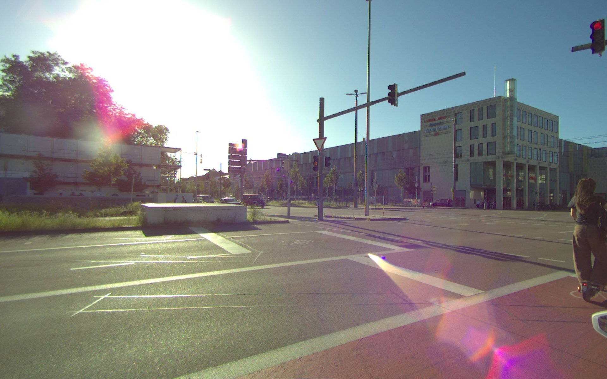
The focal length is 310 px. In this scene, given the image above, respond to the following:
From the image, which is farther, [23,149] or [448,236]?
[23,149]

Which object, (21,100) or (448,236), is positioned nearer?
(448,236)

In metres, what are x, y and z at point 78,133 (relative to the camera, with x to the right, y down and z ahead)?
(-33.70, -8.34, 46.14)

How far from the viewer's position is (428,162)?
236 feet

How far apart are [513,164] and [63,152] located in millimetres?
76843

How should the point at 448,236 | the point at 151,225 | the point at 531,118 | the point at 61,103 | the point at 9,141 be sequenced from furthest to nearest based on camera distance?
the point at 531,118
the point at 61,103
the point at 9,141
the point at 151,225
the point at 448,236

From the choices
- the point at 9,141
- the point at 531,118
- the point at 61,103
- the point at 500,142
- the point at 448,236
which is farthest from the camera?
the point at 531,118

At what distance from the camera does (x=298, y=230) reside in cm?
1082

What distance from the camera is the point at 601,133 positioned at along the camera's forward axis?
26381mm

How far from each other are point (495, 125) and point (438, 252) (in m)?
64.2

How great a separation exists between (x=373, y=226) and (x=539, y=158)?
248 feet

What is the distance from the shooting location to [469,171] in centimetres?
6447

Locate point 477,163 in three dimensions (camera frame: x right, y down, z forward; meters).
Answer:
(34.86, -5.58, 63.30)

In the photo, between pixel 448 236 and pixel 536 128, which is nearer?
pixel 448 236

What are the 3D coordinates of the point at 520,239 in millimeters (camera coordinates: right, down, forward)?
(6891, 1483, 9990)

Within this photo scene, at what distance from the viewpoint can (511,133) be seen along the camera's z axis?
5915 centimetres

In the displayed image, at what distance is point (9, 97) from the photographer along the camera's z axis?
4773cm

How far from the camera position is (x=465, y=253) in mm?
7683

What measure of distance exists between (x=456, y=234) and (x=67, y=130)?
2142 inches

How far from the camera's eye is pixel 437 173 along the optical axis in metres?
70.3

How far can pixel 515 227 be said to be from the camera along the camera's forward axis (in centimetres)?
1377

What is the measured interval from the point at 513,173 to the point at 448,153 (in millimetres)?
12734

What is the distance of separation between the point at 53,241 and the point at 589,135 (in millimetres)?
36886
